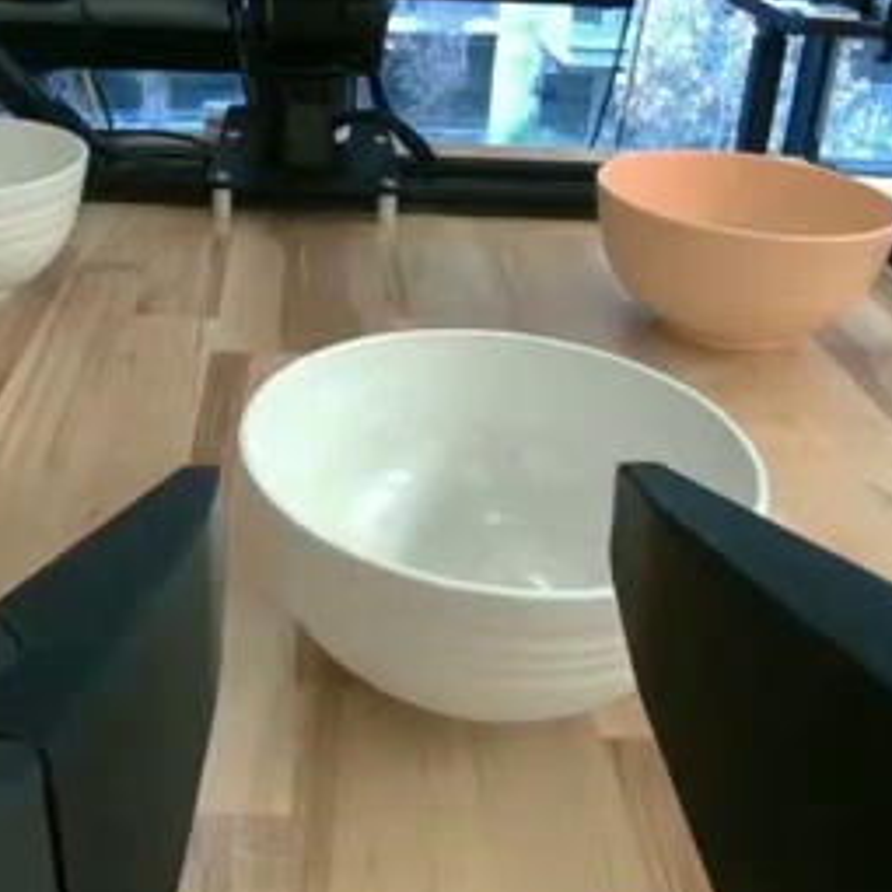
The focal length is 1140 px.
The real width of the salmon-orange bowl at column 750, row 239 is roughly 0.130 m.
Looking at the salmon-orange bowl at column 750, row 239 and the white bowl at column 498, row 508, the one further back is the salmon-orange bowl.
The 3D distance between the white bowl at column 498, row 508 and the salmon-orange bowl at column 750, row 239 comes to 0.215 m.
